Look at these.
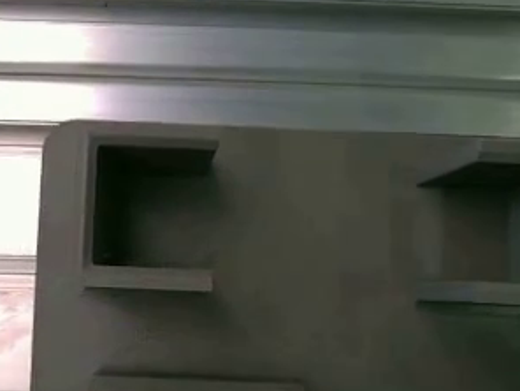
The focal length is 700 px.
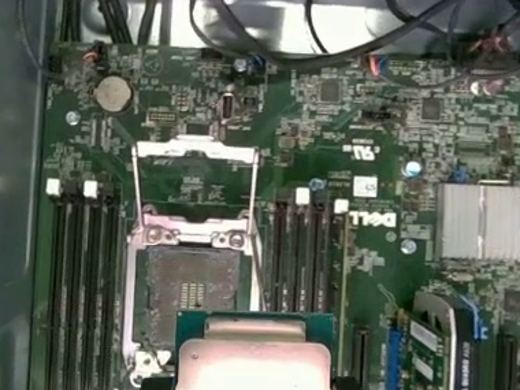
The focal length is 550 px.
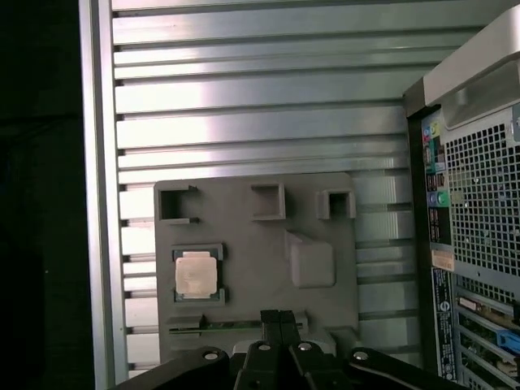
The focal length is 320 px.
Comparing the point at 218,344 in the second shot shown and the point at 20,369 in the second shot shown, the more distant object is the point at 20,369 in the second shot shown.
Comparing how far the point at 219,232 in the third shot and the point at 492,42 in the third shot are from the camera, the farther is the point at 219,232 in the third shot.
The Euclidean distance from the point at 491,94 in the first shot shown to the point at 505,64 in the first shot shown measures 1.0 centimetres.
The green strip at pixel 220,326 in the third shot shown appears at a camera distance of 33.8 centimetres.
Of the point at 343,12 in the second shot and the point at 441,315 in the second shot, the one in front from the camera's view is the point at 441,315 in the second shot.
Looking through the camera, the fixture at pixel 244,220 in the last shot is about 35.3 centimetres away.
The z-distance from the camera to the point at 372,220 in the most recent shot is 36.0 centimetres.
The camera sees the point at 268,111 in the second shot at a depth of 31.0 centimetres.
